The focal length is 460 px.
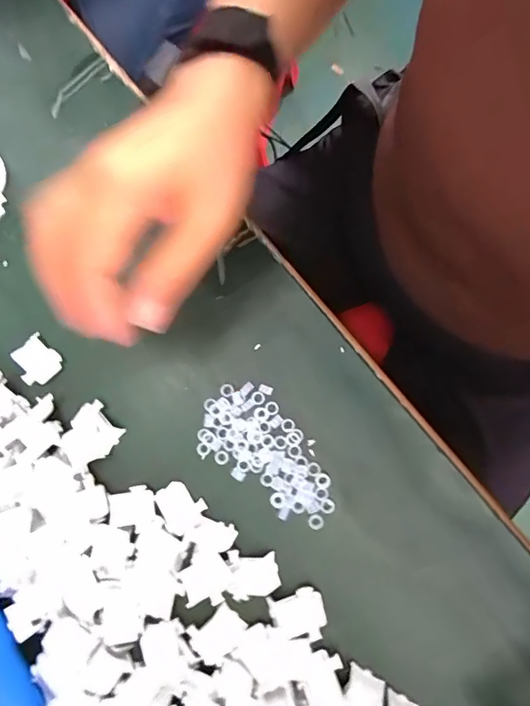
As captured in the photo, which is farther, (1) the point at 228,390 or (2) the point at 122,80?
(2) the point at 122,80

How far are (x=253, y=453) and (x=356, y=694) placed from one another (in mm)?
153

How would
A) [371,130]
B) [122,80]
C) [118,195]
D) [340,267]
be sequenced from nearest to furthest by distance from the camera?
1. [118,195]
2. [122,80]
3. [371,130]
4. [340,267]

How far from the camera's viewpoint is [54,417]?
0.314m

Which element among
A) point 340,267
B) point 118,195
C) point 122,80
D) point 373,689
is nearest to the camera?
point 118,195

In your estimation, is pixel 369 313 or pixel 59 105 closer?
pixel 59 105

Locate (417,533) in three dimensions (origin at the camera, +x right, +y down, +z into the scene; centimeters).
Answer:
(9.5, 11.5, 29.7)

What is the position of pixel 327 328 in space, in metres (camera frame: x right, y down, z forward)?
(0.041, -0.016, 0.311)

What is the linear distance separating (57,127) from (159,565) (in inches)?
13.12

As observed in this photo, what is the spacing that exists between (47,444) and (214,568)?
0.138 metres

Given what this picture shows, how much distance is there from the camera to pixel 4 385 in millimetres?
317

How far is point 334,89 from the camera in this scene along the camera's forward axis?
0.473 meters

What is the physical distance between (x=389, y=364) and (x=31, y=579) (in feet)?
1.307

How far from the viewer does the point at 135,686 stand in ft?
0.937

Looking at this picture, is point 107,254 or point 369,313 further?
point 369,313

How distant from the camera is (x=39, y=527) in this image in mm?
287

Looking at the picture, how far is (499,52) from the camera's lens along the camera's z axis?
22.4 cm

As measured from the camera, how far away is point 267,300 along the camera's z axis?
0.322m

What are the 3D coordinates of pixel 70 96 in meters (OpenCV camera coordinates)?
(-0.151, -0.198, 0.343)

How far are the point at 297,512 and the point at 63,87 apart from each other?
1.175 ft

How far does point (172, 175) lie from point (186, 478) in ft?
0.632

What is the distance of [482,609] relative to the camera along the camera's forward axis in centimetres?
28.8

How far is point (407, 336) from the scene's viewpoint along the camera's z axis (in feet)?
1.741
